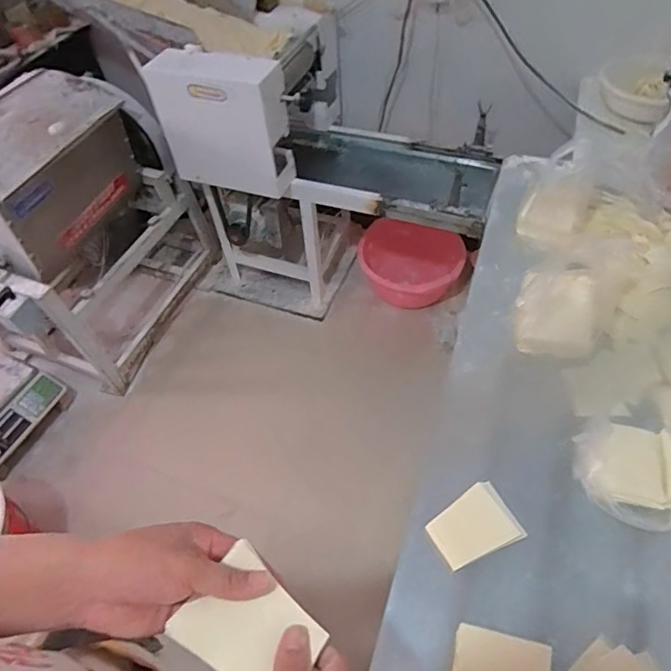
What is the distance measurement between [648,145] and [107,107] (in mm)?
1479

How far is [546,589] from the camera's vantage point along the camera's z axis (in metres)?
0.668

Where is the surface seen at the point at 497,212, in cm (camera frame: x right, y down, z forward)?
(36.4, -27.7, 111.0)

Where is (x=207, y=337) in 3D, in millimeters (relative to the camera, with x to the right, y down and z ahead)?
(-523, 7, 2016)

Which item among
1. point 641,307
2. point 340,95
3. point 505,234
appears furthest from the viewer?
point 340,95

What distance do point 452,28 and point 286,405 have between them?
1.375 meters

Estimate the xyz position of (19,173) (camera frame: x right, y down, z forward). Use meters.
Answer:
(-0.812, -0.417, 1.244)

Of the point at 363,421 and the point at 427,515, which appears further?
the point at 363,421

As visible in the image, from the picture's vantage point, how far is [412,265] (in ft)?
6.873

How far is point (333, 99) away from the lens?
1739 mm

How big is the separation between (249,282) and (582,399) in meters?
1.533

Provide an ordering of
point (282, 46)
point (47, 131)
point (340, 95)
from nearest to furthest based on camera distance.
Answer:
point (47, 131), point (282, 46), point (340, 95)

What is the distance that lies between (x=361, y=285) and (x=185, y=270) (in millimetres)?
763

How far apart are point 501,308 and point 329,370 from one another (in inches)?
42.00

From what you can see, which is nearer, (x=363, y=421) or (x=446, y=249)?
(x=363, y=421)

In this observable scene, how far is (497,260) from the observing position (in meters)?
1.007

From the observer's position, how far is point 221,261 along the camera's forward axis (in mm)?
2188

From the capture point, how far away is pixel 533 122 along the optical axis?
1696 millimetres

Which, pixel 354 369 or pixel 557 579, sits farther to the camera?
pixel 354 369

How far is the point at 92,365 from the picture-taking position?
5.923 ft

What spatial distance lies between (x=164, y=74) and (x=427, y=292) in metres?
1.171

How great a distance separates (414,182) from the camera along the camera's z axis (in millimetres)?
1771

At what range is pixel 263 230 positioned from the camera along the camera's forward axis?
1.850m
